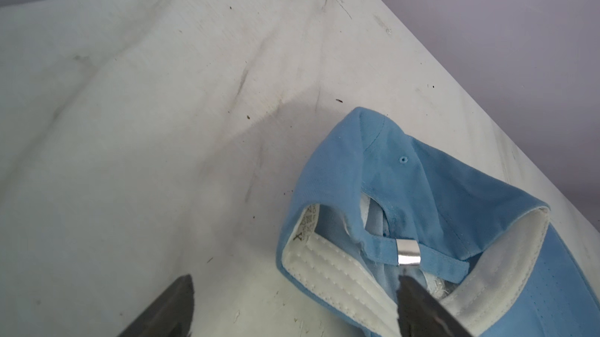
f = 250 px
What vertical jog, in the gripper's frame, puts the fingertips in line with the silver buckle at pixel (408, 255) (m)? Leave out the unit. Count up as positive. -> -0.069
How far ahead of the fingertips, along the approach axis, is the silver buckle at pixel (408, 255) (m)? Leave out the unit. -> 0.077
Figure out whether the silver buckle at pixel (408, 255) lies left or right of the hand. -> right
